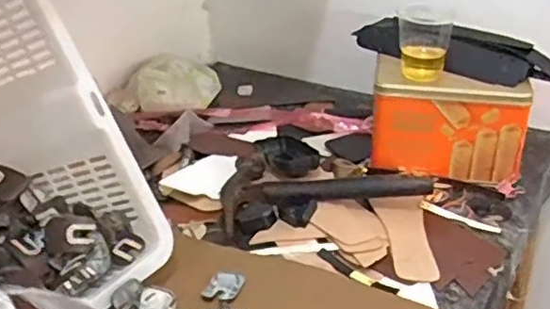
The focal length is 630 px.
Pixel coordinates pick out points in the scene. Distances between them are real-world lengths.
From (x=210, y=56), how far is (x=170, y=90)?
0.694 ft

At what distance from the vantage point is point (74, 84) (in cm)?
54.2

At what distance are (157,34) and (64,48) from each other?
539 mm

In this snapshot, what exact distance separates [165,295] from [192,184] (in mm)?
231

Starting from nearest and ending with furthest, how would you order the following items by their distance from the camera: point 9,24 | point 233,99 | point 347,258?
point 9,24 → point 347,258 → point 233,99

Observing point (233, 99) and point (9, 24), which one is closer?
point (9, 24)

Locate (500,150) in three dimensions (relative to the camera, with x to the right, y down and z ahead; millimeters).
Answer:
(269, -5, 714)

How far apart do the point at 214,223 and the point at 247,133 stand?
0.223 meters

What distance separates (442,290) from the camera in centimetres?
57.8

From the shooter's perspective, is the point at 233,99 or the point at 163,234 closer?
the point at 163,234

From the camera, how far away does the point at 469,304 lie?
55.9cm

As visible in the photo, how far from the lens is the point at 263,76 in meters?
1.119

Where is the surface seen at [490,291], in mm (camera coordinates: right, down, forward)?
(204, 131, 567)

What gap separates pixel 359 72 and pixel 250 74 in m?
0.201

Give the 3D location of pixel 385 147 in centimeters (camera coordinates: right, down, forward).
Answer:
(13.4, -0.8, 74.3)

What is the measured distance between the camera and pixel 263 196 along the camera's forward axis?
707 millimetres

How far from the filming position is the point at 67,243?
1.867 ft

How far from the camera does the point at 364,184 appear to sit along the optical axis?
2.258ft

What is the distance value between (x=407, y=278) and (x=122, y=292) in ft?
0.831

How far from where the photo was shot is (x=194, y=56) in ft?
3.675

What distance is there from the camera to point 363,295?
564mm

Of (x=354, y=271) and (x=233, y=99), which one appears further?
(x=233, y=99)

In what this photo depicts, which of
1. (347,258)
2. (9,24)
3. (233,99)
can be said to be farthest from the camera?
(233,99)
